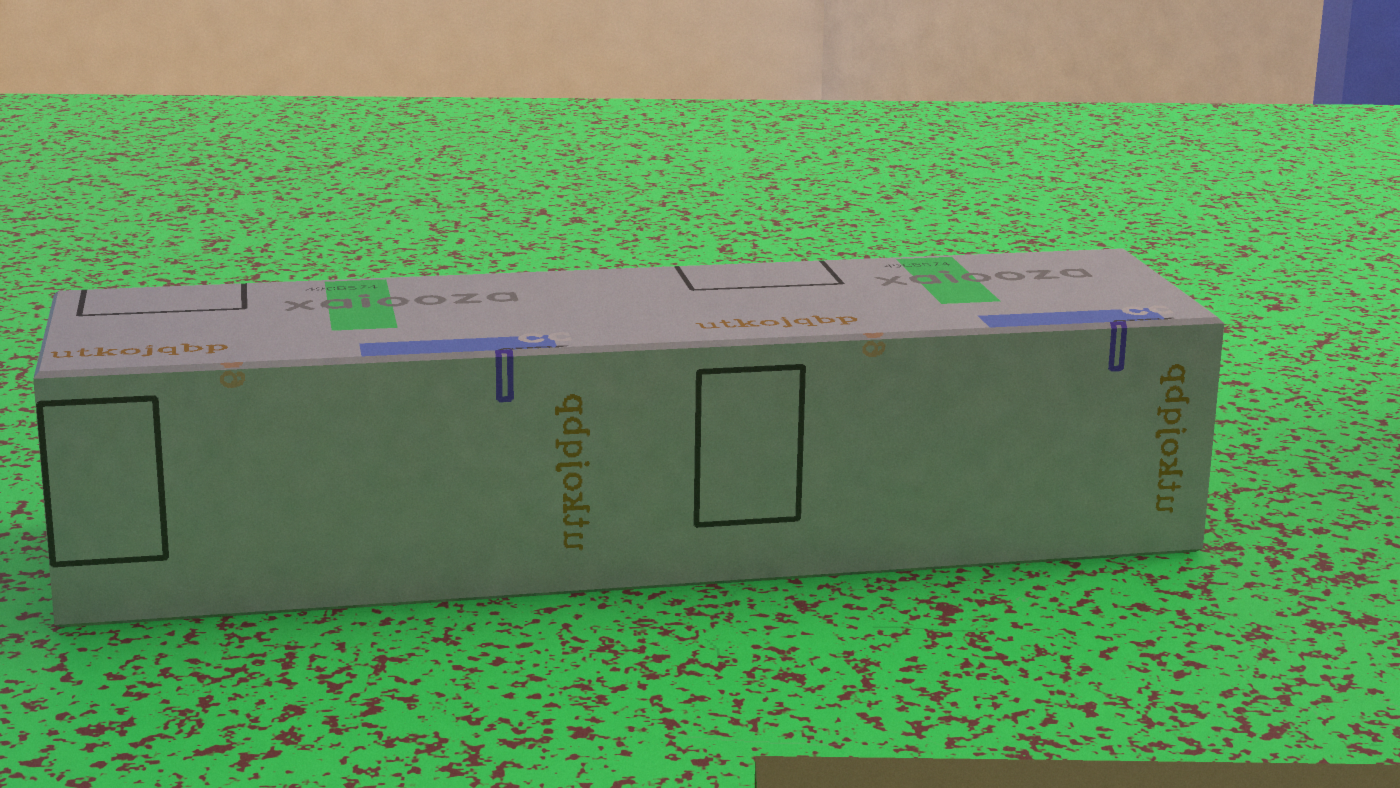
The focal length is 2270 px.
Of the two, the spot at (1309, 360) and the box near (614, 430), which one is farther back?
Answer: the spot at (1309, 360)
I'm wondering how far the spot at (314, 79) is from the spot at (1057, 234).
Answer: 3.520m
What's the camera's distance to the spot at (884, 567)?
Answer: 0.353m
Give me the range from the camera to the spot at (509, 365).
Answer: 0.330m
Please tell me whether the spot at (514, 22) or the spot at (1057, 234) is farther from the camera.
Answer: the spot at (514, 22)
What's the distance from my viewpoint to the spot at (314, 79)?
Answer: 3.948m
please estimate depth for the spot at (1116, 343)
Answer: 0.348m
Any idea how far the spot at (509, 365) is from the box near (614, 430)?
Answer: 0.019m
